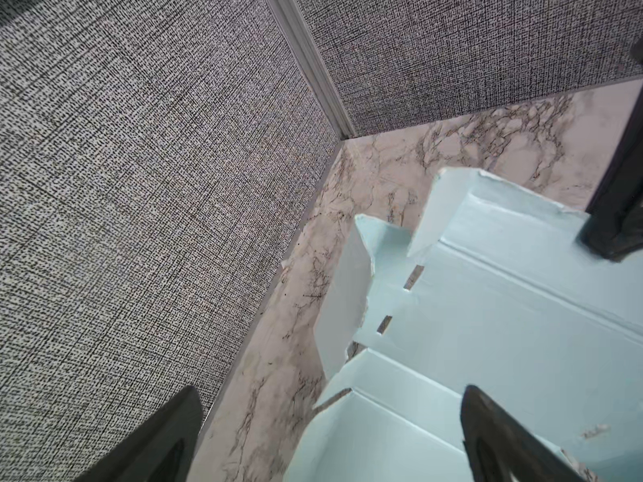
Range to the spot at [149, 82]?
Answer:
38.9cm
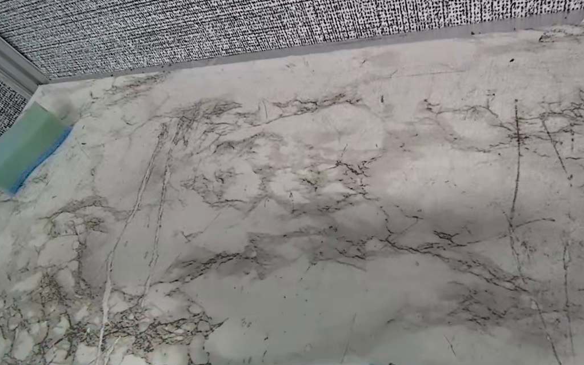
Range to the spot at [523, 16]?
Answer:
34.6cm
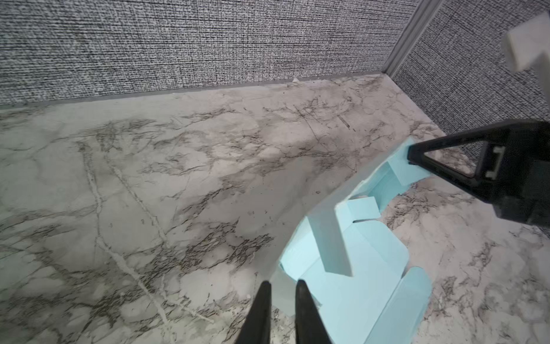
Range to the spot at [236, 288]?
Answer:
24.4cm
